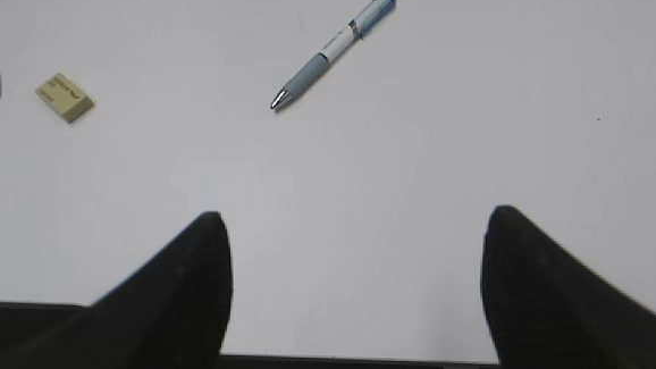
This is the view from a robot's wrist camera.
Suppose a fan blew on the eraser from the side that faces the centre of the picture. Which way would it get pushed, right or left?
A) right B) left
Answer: B)
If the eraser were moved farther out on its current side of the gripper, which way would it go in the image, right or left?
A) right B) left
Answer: B)
